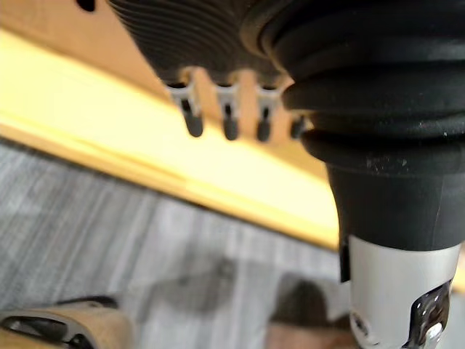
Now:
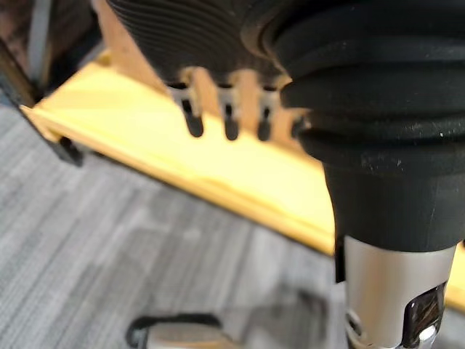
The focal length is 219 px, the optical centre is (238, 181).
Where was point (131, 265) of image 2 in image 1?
out of view
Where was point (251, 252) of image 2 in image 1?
[155, 225]
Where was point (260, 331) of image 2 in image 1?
[163, 304]
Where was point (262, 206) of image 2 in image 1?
[149, 168]
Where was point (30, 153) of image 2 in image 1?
out of view
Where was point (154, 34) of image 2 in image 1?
on the gripper
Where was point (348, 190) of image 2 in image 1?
on the gripper
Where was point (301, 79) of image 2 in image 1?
on the gripper
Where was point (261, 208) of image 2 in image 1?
[148, 170]
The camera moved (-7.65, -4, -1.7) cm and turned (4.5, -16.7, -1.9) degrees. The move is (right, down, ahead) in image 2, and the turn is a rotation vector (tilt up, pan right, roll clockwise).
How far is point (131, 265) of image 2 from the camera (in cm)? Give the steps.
Same point in image 1: out of view, so can't triangulate
Estimated depth ≈ 46.8 cm
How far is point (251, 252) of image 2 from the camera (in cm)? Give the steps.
Same point in image 1: (155, 225)
Lens distortion: small
Without the rotation = (155, 225) rotated by (-4.5, 16.7, 1.9) degrees = (220, 238)
Disparity in x = 220 - 251 = -31 px
Pixels from centre = 220 - 238 = -18 px
Depth = (focal length · move right - pixels from centre · move ahead) / disparity = (219 · (-7.65) - (-18) · (-1.7)) / (-31) = (-1675.35 - 30.6) / (-31) = -1705.95 / (-31) = 55.0 cm
